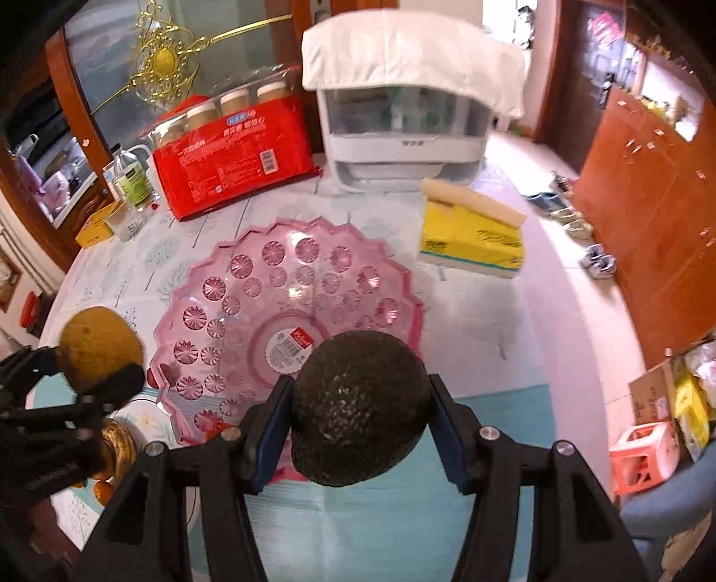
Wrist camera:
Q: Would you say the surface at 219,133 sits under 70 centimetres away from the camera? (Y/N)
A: Y
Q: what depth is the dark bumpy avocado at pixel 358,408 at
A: 8.9 centimetres
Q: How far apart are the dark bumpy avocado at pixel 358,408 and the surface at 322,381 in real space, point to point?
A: 1.7 centimetres
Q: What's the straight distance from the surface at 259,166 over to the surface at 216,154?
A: 8.3 centimetres
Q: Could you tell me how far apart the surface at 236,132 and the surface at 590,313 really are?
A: 164.4 centimetres
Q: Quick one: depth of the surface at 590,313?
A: 107.4 centimetres
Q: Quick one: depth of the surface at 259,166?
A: 40.8 centimetres
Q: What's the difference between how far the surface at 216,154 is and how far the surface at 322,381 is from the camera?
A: 27.1 centimetres
